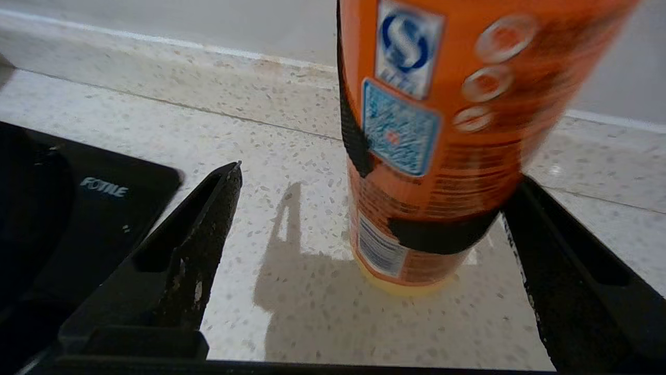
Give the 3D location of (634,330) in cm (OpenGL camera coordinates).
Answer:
(5.9, -2.7, -6.6)

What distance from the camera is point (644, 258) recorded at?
0.542 feet

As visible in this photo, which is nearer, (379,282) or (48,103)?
(379,282)

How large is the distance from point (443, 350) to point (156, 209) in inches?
6.52

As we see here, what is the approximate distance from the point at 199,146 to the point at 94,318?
0.17 m

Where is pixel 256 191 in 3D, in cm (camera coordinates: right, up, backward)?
(-4.6, 0.0, -19.8)

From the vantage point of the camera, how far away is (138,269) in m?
0.08

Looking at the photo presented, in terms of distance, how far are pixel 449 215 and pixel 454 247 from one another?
20mm

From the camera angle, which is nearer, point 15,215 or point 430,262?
point 430,262

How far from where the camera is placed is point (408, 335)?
0.504ft

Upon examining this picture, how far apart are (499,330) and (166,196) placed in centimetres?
18.7

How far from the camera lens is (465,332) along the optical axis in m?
0.15

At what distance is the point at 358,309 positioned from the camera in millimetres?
161

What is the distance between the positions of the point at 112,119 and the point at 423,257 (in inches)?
8.93

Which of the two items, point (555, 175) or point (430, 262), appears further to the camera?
point (555, 175)

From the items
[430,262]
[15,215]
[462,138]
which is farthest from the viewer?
[15,215]

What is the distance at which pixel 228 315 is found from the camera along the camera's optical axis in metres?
0.16

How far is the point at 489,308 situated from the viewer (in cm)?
15.8

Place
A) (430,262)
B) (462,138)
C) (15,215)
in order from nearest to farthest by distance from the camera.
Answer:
1. (462,138)
2. (430,262)
3. (15,215)

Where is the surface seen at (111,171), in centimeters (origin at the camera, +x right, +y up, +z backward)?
(-13.6, 1.3, -20.3)

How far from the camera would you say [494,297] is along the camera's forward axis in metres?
0.16

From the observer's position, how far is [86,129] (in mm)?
224

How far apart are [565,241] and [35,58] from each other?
337mm
